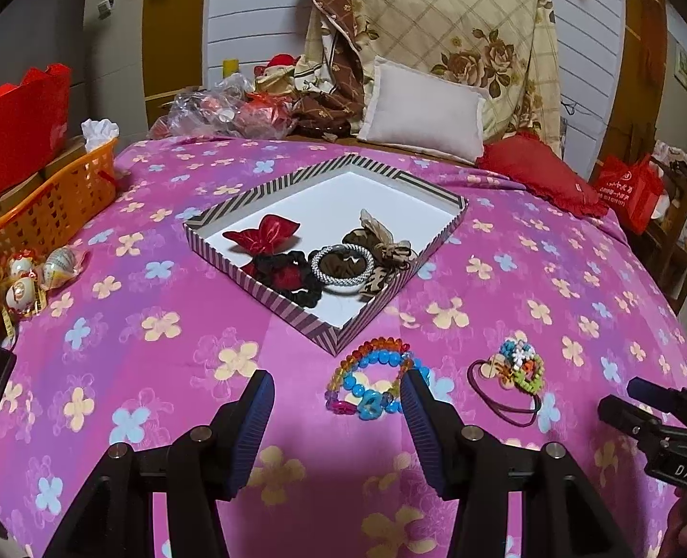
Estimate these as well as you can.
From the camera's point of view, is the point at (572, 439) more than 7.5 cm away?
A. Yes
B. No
A
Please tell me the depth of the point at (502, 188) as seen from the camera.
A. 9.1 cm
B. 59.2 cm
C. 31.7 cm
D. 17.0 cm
B
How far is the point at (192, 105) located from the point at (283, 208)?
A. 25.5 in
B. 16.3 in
A
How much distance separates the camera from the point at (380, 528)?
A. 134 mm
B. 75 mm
A
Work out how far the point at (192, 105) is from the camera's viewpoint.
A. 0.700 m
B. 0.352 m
A
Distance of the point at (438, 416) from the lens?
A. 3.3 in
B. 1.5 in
A
